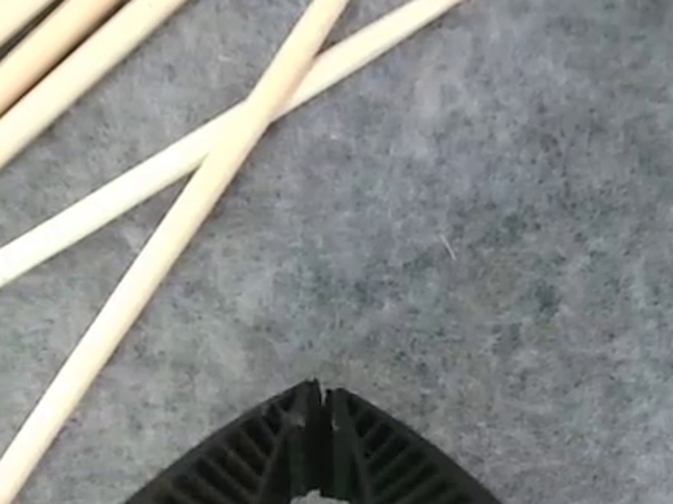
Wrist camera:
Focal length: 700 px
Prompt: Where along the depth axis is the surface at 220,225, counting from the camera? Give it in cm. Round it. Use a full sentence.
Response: The z-distance from the camera to the surface at 220,225 is 15 cm.

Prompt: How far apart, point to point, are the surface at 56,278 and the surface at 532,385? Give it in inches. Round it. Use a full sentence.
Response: The straight-line distance between the surface at 56,278 and the surface at 532,385 is 4 in.

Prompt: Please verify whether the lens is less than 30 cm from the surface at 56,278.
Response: yes

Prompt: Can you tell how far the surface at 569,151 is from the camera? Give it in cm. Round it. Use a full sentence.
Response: The camera sees the surface at 569,151 at a depth of 16 cm.

